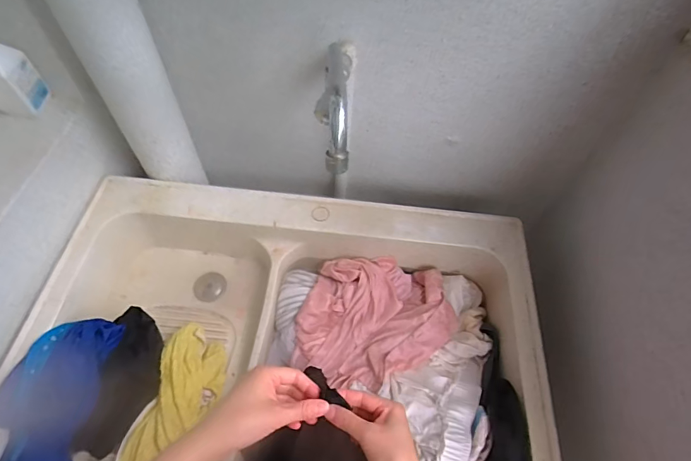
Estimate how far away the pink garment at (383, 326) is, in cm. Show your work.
Edges: (295, 326), (457, 326)
Actual span ≈ 30.9 cm
Span in the image = 457 − 295 = 162 px
Focal length ≈ 410 px
Depth = focal length × actual span ÷ span in the image = 410 × 30.9 ÷ 162 = 78.2 cm
